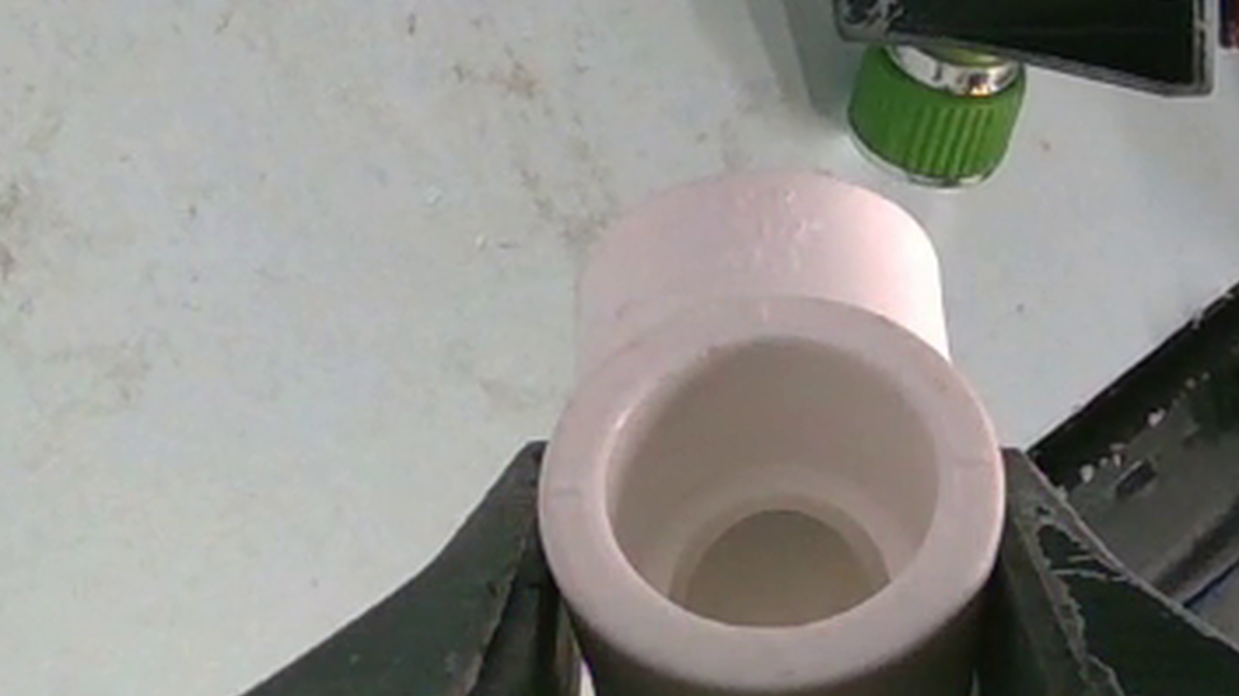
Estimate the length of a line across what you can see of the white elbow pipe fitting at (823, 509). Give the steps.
Physical size ≈ 3.4 cm
Edge pixels: (548, 461), (996, 540)
Apparent size = sqrt((996 - 548)^2 + (540 - 461)^2) = 455 px
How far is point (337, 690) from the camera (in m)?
0.086
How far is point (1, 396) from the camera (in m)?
0.243
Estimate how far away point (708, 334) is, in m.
0.118
